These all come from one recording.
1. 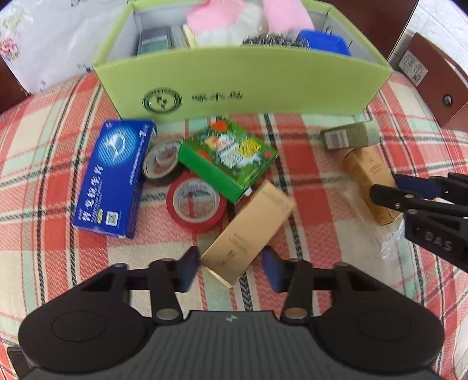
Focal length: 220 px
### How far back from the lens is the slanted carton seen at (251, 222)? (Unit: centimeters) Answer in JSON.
{"value_cm": 15.5}

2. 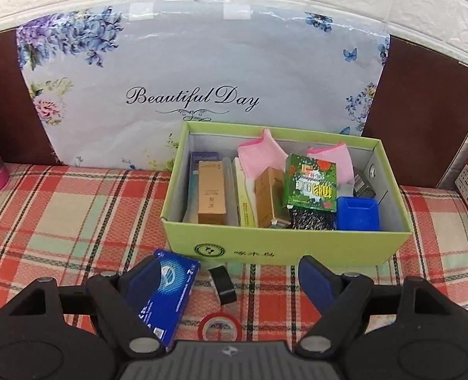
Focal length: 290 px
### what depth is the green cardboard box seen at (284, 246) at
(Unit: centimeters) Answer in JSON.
{"value_cm": 30.6}

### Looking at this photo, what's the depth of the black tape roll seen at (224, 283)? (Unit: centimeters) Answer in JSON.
{"value_cm": 30.1}

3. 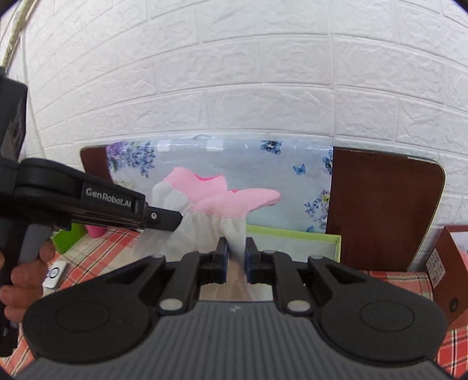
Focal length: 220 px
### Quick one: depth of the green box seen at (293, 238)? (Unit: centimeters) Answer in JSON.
{"value_cm": 37.4}

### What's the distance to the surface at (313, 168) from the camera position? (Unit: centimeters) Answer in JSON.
{"value_cm": 30.9}

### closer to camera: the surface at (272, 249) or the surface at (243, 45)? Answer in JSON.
{"value": "surface at (243, 45)"}

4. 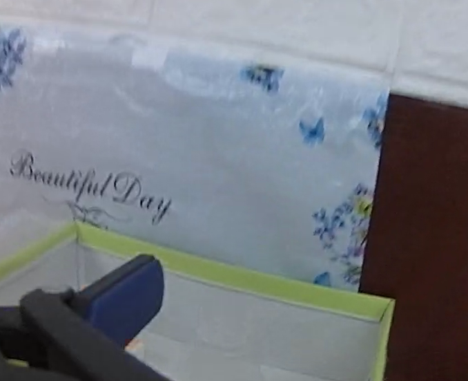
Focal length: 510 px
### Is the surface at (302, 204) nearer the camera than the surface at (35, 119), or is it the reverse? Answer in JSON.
{"value": "surface at (302, 204)"}

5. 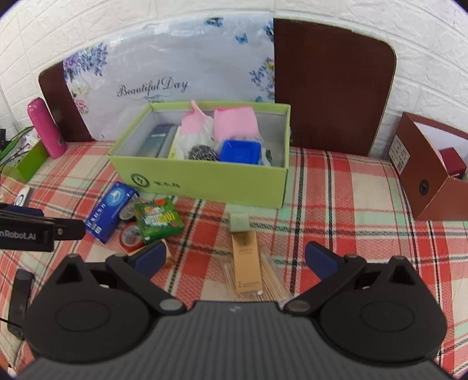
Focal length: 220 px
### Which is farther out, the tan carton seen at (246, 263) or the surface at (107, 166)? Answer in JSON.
{"value": "surface at (107, 166)"}

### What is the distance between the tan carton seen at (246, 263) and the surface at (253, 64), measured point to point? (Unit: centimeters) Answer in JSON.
{"value_cm": 30.0}

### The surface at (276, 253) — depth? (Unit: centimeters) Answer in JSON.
{"value_cm": 28.3}

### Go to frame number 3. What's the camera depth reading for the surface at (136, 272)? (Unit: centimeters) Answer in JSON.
{"value_cm": 7.5}

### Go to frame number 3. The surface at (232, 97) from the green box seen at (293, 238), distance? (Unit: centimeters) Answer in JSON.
{"value_cm": 26.0}

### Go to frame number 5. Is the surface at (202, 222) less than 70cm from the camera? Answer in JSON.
{"value": true}

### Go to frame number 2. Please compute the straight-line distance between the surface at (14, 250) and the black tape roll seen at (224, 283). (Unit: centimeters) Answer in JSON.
{"value_cm": 30.8}

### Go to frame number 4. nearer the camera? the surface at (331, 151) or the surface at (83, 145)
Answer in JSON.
{"value": "surface at (331, 151)"}

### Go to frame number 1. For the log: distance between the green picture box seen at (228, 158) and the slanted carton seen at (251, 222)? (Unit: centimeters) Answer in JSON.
{"value_cm": 5.1}

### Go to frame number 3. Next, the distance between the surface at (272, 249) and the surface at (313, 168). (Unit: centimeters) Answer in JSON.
{"value_cm": 18.0}

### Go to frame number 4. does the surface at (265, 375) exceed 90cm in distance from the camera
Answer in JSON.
{"value": false}

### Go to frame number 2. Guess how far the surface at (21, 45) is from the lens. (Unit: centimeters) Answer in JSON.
{"value_cm": 27.8}

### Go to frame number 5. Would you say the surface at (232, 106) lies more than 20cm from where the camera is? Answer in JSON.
{"value": true}

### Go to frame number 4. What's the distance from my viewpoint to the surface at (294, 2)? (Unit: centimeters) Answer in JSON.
{"value_cm": 36.7}

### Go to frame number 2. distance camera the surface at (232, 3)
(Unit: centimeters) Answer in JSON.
{"value_cm": 27.3}

